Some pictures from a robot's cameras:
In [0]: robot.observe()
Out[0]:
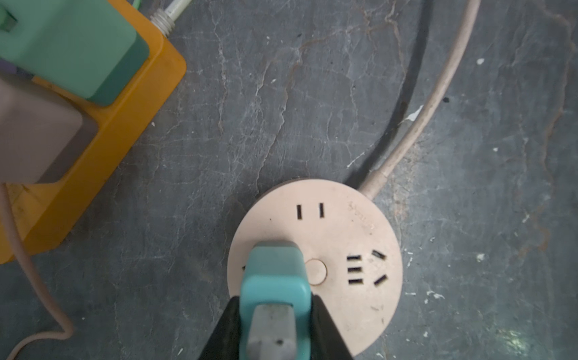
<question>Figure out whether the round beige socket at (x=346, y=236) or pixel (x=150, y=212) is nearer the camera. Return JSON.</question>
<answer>{"value": "round beige socket at (x=346, y=236)"}</answer>
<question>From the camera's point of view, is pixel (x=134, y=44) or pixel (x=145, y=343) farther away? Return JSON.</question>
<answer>{"value": "pixel (x=145, y=343)"}</answer>
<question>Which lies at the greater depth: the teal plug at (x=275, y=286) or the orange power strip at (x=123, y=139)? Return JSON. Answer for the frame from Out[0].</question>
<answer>{"value": "orange power strip"}</answer>
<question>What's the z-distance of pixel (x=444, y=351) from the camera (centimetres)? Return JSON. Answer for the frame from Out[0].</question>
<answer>{"value_cm": 16.6}</answer>
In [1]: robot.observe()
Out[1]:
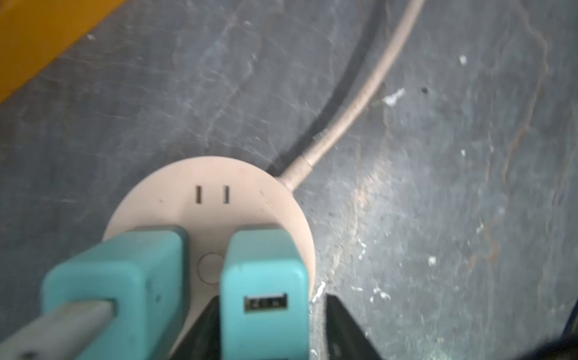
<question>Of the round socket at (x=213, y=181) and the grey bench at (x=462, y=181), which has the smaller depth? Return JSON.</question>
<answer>{"value": "round socket"}</answer>
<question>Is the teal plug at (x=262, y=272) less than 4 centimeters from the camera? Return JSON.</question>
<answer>{"value": false}</answer>
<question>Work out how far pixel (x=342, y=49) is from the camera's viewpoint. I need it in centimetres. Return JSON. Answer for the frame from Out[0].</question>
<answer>{"value_cm": 15.7}</answer>
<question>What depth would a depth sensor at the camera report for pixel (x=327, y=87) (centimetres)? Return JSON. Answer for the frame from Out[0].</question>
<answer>{"value_cm": 15.7}</answer>
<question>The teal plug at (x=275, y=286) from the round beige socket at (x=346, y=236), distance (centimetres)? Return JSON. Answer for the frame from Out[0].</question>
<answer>{"value_cm": 6.6}</answer>
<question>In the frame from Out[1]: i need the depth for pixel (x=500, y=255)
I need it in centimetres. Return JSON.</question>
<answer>{"value_cm": 16.4}</answer>
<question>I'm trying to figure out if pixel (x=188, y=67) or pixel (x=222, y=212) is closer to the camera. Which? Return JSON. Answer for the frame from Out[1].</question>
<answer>{"value": "pixel (x=222, y=212)"}</answer>
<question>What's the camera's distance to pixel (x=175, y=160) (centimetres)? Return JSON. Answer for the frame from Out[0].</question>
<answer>{"value_cm": 15.3}</answer>
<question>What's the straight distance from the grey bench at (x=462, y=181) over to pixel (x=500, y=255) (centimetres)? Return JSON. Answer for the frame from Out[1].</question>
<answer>{"value_cm": 5.6}</answer>
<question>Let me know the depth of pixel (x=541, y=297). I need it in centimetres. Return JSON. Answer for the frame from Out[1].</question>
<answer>{"value_cm": 17.0}</answer>
